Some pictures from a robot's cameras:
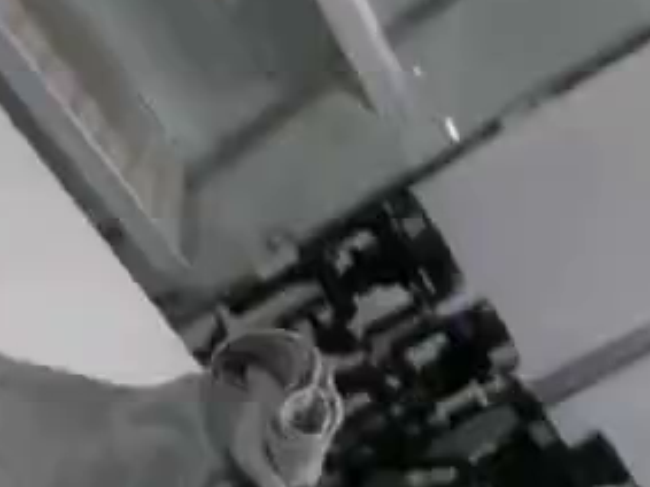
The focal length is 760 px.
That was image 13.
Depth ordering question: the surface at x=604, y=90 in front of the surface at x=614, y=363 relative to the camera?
Yes.
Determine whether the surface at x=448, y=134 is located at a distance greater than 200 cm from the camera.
No.
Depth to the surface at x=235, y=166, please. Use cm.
129
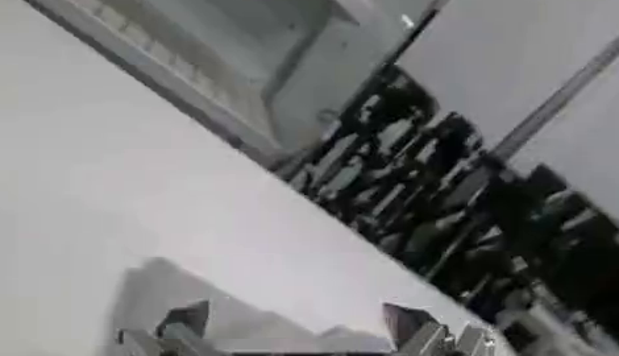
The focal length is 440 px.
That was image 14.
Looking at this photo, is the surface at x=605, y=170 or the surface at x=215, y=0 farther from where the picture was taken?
surface at x=605, y=170
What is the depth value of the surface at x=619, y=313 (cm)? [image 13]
198
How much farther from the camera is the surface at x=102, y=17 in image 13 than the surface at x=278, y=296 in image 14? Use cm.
80
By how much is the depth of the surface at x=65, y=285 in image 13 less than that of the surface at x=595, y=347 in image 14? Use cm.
156
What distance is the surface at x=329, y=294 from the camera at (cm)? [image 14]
52
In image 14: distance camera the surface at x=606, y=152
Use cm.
215
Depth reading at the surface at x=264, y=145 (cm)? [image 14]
103
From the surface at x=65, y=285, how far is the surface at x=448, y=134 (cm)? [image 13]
57
